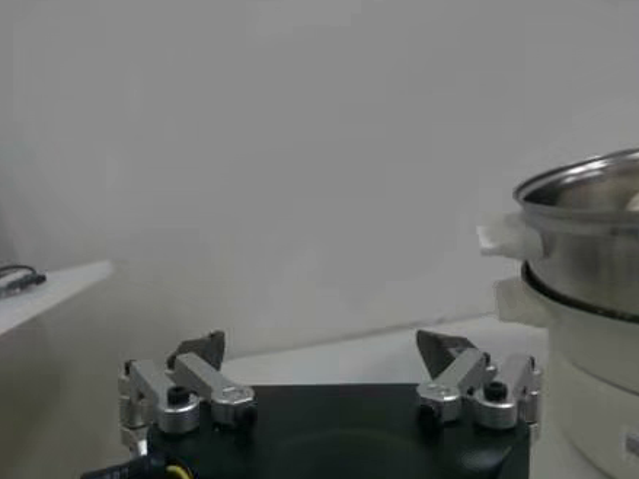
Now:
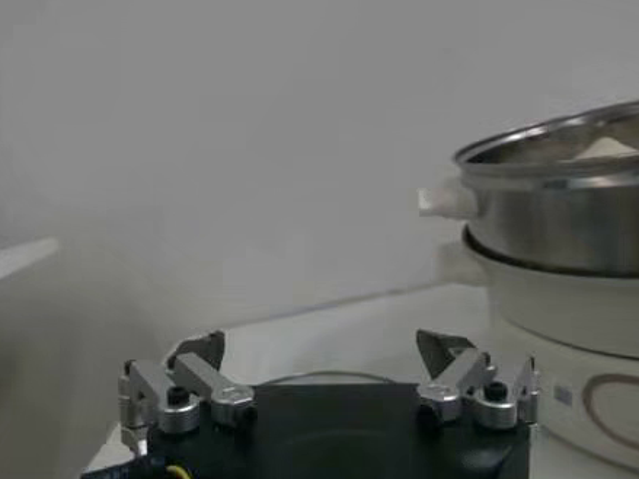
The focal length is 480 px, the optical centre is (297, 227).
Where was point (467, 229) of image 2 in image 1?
[527, 266]
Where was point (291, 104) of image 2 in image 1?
[339, 132]
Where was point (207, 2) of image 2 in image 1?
[257, 33]
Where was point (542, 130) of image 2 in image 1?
[604, 163]
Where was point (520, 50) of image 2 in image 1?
[573, 79]
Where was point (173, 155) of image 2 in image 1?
[221, 181]
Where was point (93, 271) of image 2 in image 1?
[141, 293]
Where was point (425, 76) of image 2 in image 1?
[474, 105]
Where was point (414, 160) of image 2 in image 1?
[462, 189]
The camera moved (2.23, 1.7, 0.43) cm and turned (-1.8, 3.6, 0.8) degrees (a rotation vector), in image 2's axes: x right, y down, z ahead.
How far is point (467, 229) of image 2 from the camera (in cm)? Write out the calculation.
Match in image 1: (527, 266)
Lens distortion: small
Without the rotation = (527, 266) rotated by (1.8, -3.6, -0.8) degrees = (491, 247)
Parallax in x = 491 − 467 = 24 px
Pixels from centre = 491 − 297 = 194 px
Depth = (focal length × move right − pixels from centre × move ahead) ÷ parallax = (480 × 2.23 − 194 × 0.43) ÷ 24 = (1070.4 − 83.42) ÷ 24 = 986.98 ÷ 24 = 41.1 cm
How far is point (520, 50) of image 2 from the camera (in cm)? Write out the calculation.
Match in image 1: (573, 79)
Lens distortion: small
Without the rotation = (573, 79) rotated by (1.8, -3.6, -0.8) degrees = (535, 64)
Parallax in x = 535 − 520 = 15 px
Pixels from centre = 535 − 297 = 238 px
Depth = (focal length × move right − pixels from centre × move ahead) ÷ parallax = (480 × 2.23 − 238 × 0.43) ÷ 15 = (1070.4 − 102.34) ÷ 15 = 968.06 ÷ 15 = 64.5 cm
